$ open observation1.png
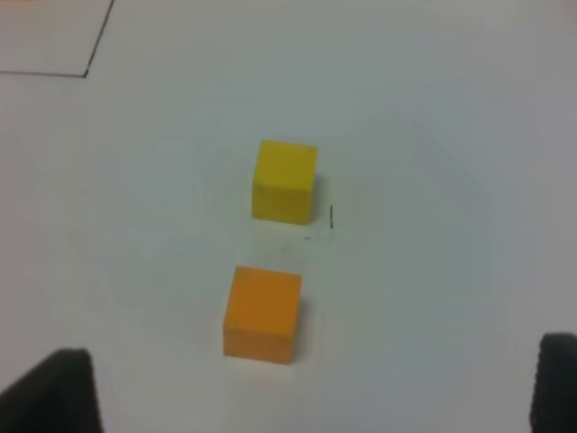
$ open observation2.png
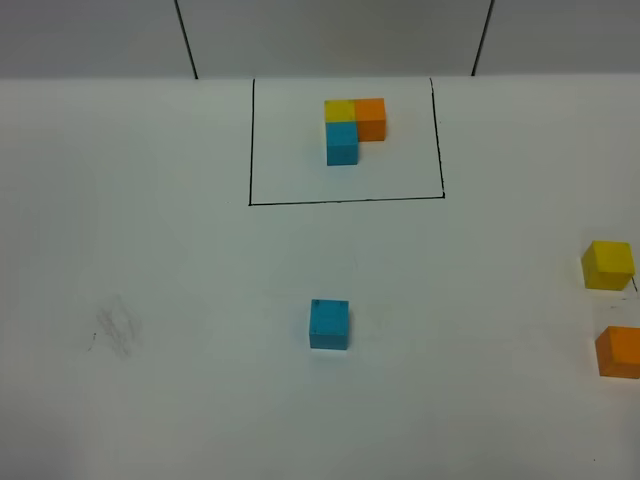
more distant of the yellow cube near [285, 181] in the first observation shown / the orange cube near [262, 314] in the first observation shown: yellow cube
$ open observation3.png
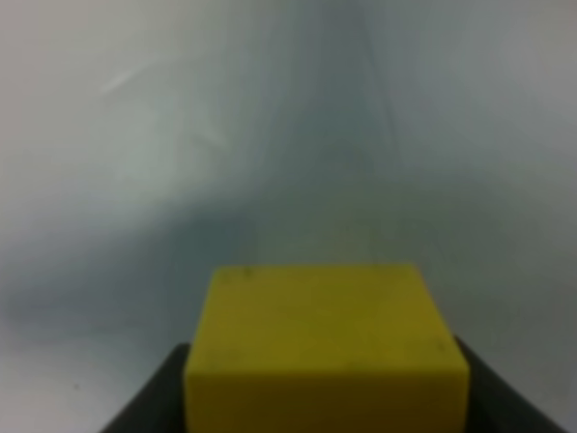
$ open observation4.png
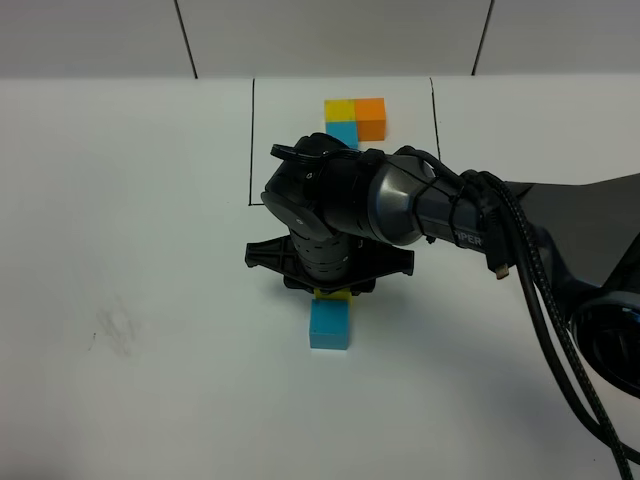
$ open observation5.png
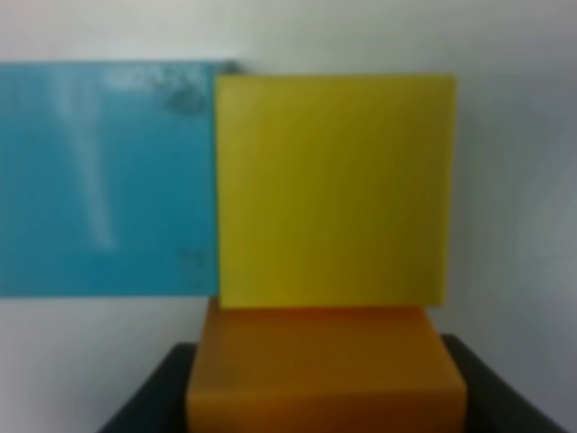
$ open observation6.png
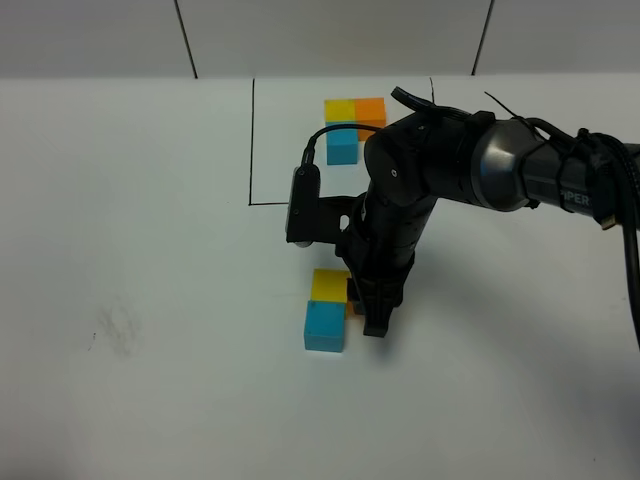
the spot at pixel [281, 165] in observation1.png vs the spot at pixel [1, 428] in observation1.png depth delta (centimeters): 34
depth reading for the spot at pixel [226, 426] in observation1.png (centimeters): 36
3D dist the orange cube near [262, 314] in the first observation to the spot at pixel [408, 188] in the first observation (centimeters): 18
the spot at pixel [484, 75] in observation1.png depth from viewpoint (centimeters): 57
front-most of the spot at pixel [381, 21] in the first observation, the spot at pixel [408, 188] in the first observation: spot at pixel [408, 188] in the first observation
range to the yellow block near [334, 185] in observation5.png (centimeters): 12
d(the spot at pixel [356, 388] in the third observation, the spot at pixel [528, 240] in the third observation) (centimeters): 8
